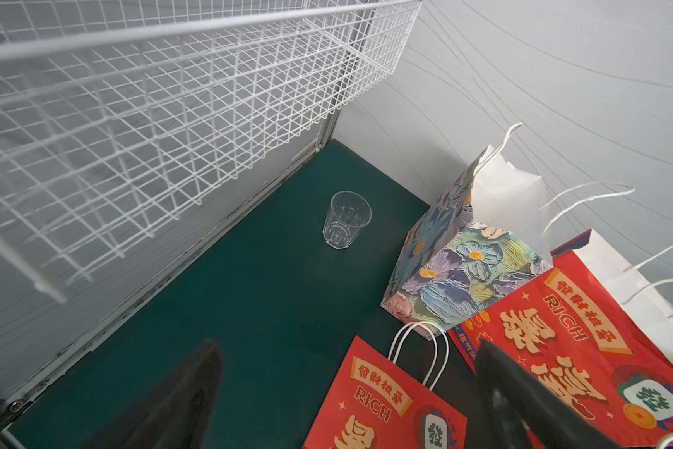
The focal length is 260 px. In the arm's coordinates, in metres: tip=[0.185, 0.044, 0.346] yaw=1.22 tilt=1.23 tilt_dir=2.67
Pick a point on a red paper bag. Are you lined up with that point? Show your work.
Red paper bag: pixel (560, 325)
Going straight down, the gripper lands at: (257, 429)
Offset right in the picture ≈ 0.357 m
Offset up in the picture ≈ 0.100 m
Picture right, in the arm's axes = (cos(yaw), sin(yaw)) = (cos(1.22), sin(1.22)) = (0.344, 0.939)
Picture up, in the arm's axes = (-sin(yaw), cos(yaw)) = (-0.939, 0.344)
Move = offset right × picture right + offset up × picture up = 0.357 × (0.344, 0.939) + 0.100 × (-0.939, 0.344) = (0.029, 0.370) m
Goal = tip + move = (0.185, 0.044) + (0.029, 0.370) = (0.214, 0.414) m
Distance to move = √(0.029² + 0.370²) = 0.371 m
Lined up (within 0.02 m)? 0.371 ≥ 0.02, so no
